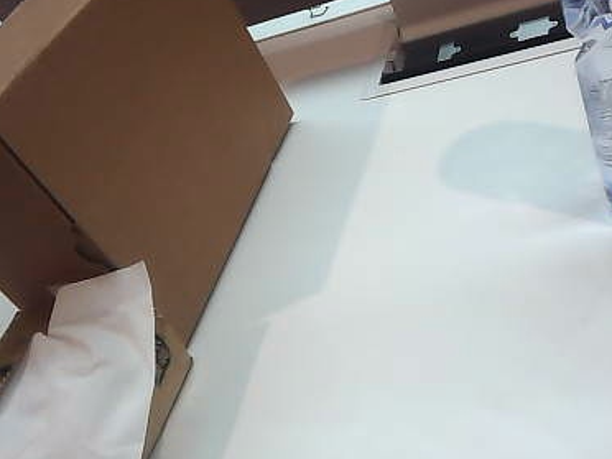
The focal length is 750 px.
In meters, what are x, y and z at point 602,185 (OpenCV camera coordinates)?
(0.158, -0.024, 0.396)

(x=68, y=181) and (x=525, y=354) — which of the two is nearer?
(x=525, y=354)

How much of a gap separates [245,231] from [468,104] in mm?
174

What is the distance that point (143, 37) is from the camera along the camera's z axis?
17.27 inches

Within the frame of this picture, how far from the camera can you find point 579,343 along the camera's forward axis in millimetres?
330

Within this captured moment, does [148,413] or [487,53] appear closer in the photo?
[148,413]

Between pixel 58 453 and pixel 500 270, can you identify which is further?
pixel 500 270

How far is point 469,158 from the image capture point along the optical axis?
0.463 metres

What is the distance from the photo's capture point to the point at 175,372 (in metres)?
0.410

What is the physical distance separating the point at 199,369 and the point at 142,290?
0.213 ft

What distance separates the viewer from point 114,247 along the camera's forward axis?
39.5 cm

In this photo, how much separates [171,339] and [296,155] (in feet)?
0.642

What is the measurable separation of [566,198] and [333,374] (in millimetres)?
157

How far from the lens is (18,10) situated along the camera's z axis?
470 mm

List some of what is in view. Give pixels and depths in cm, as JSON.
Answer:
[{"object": "tissue pack", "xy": [35, 454], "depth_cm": 34.0}, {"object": "box", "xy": [99, 158], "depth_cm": 39.4}]

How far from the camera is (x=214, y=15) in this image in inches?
19.95

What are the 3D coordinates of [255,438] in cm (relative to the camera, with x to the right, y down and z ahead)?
(-2.5, 10.3, 36.8)

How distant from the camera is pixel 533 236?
0.391 m
